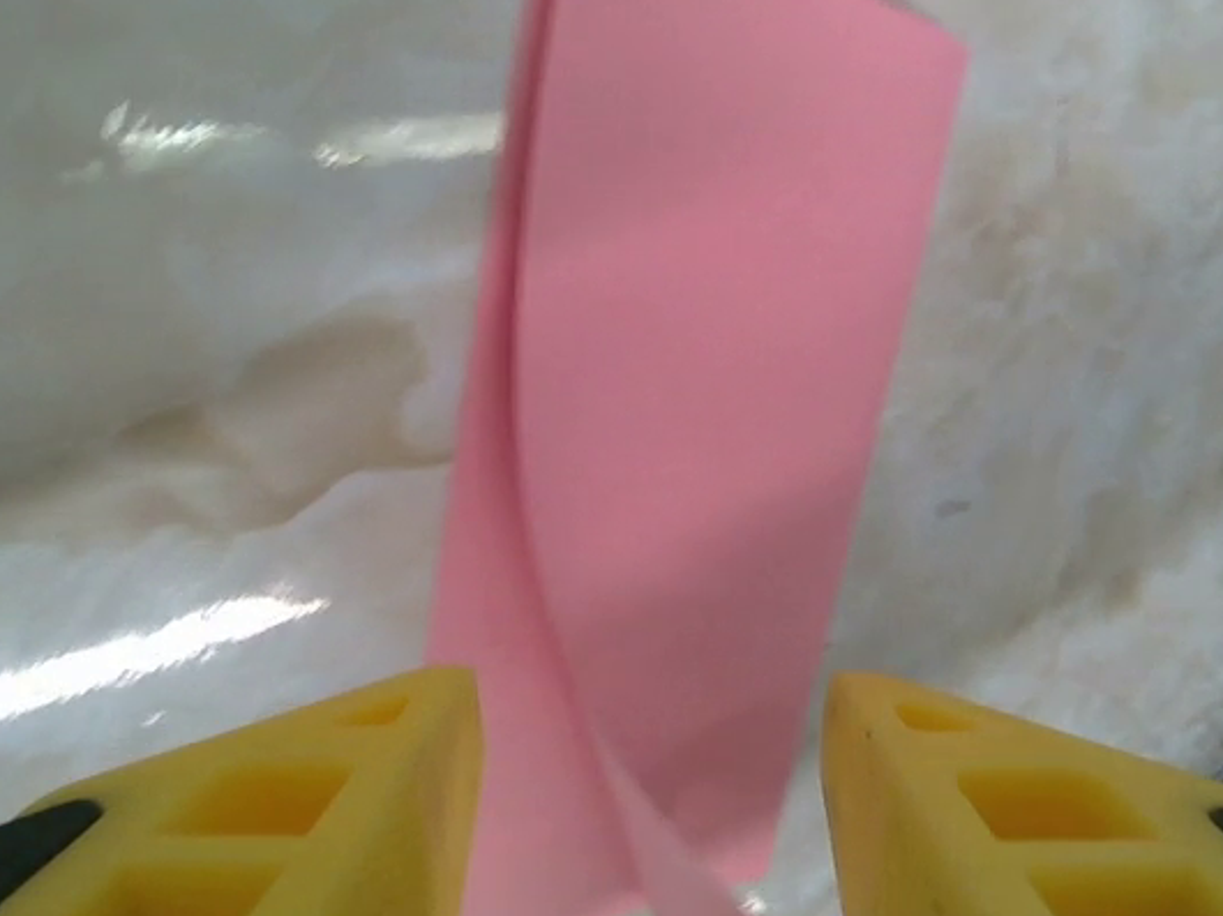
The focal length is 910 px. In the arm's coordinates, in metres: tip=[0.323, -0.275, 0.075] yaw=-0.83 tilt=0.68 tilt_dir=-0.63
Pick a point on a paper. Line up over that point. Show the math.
Paper: pixel (732, 118)
Going straight down, the gripper lands at: (412, 507)
Error right in the image ~ 0.061 m
Error up in the image ~ 0.056 m
Image right, in the arm's axes = (cos(yaw), sin(yaw)) = (cos(-0.83), sin(-0.83)) = (0.675, -0.738)
Image up, in the arm's axes = (-sin(yaw), cos(yaw)) = (0.738, 0.675)
Move = error right * image right + error up * image up = 0.061 * (0.675, -0.738) + 0.056 * (0.738, 0.675) = (0.083, -0.007) m
Target = tip + move = (0.323, -0.275) + (0.083, -0.007) = (0.406, -0.282) m
Length of the move = sqrt(0.083**2 + (-0.007)**2) = 0.083 m
Lined up before the move (within 0.02 m)? 0.083 >= 0.02, so no
